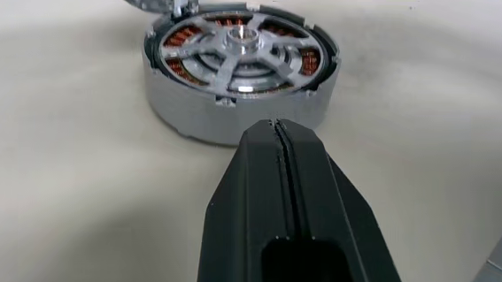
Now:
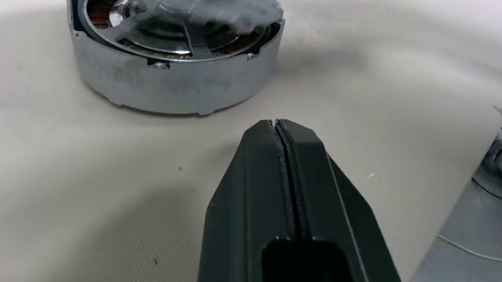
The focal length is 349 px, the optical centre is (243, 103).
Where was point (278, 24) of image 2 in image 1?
[334, 62]
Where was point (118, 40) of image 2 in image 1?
[189, 78]
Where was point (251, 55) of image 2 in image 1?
[309, 92]
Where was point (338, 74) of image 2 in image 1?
[394, 110]
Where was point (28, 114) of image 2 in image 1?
[109, 142]
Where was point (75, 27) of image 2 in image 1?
[152, 65]
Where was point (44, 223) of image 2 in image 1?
[124, 243]
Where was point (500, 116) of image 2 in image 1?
out of view
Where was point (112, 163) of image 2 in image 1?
[181, 190]
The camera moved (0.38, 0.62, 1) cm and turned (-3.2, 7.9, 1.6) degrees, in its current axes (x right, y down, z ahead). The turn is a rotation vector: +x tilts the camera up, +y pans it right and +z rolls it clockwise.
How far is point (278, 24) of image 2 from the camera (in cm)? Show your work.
Same point in image 1: (334, 62)
Lens distortion: small
Without the rotation = (334, 62) rotated by (3.2, -7.9, -1.6) degrees = (283, 42)
Disparity in y = 42 - 24 = 18 px
Pixels from centre = 42 - 103 = -61 px
Depth = (focal length × move down - pixels from centre × move ahead) / disparity = (349 × 0.62 - (-61) × 1) / 18 = (216.38 - (-61)) / 18 = 277.38 / 18 = 15.4 cm
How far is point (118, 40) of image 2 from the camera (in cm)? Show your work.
Same point in image 1: (189, 78)
Lens distortion: small
Without the rotation = (189, 78) rotated by (3.2, -7.9, -1.6) degrees = (137, 59)
Disparity in x = 137 - 118 = 19 px
Pixels from centre = 137 - 243 = -106 px
Depth = (focal length × move right - pixels from centre × move ahead) / disparity = (349 × 0.38 - (-106) × 1) / 19 = (132.62 - (-106)) / 19 = 238.62 / 19 = 12.6 cm
